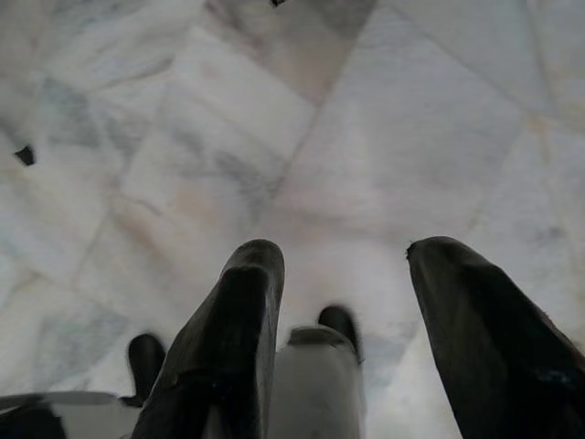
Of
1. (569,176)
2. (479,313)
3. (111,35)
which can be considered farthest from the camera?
(111,35)

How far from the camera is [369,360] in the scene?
0.62 m

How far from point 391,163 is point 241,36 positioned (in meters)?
0.38

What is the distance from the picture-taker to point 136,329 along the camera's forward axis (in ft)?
2.21

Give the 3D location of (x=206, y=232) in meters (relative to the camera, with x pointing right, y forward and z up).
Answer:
(-0.159, 0.677, -0.032)

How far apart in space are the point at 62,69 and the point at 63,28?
108 millimetres

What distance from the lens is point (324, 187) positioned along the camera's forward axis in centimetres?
65.9

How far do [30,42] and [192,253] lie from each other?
2.166ft

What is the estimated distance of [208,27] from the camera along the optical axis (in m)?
0.72

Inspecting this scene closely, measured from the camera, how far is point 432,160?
63.9cm

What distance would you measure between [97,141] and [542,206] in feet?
2.75

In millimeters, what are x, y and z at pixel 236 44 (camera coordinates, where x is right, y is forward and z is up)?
(-108, 706, 331)

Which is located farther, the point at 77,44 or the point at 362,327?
the point at 77,44

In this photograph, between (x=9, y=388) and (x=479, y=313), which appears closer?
(x=479, y=313)

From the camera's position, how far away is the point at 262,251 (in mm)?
92

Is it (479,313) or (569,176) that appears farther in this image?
(569,176)

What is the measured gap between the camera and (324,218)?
2.145 ft

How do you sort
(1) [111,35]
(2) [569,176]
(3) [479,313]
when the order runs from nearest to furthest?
(3) [479,313] < (2) [569,176] < (1) [111,35]

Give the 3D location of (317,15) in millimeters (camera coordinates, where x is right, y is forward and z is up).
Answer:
(48, 687, 378)

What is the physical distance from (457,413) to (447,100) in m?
0.67

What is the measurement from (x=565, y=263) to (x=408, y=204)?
0.27 m

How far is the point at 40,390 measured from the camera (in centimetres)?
68.6

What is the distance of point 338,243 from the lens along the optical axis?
64.7 centimetres
